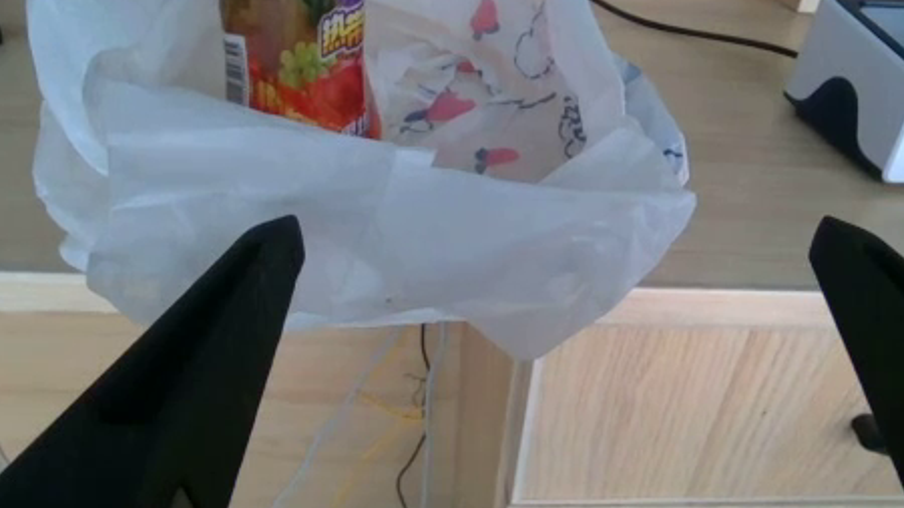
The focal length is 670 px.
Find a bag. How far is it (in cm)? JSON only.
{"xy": [163, 179], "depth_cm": 18.2}
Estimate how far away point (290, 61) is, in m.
0.24
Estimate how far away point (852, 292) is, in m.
0.12
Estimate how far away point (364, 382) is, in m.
0.92
